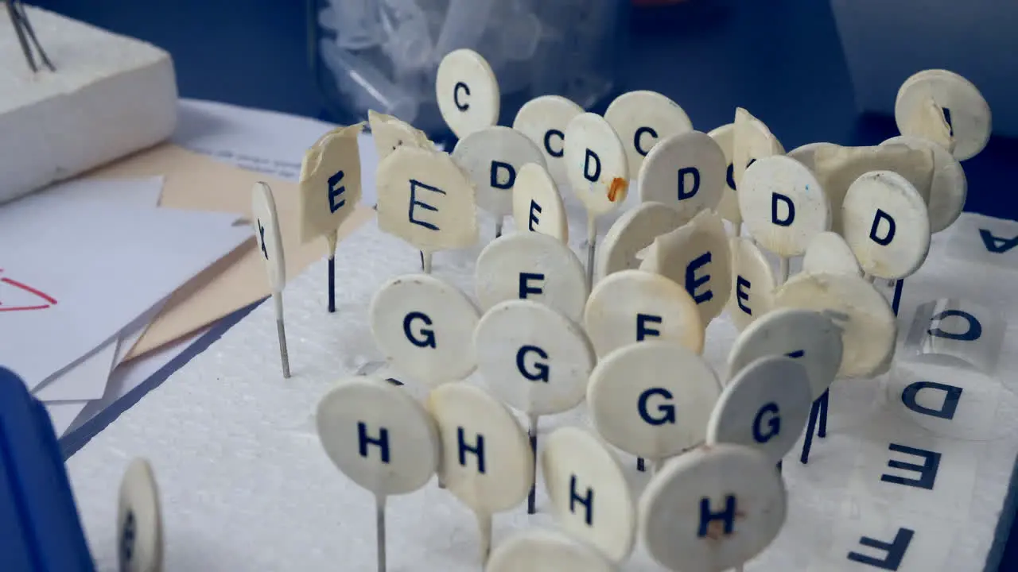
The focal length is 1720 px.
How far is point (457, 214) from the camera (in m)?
0.331
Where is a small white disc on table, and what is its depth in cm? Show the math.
Position in the image: (651, 398)
Opposite edges: (586, 399), (716, 398)
Size in pixels = sqrt((716 - 586)^2 + (399 - 398)^2) = 130 px
Real size ≈ 2.0 cm
Distance = focal length * real size / size in pixels = 1720 * 2.0 / 130 = 26.5 cm
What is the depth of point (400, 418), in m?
0.259
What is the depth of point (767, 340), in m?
0.269
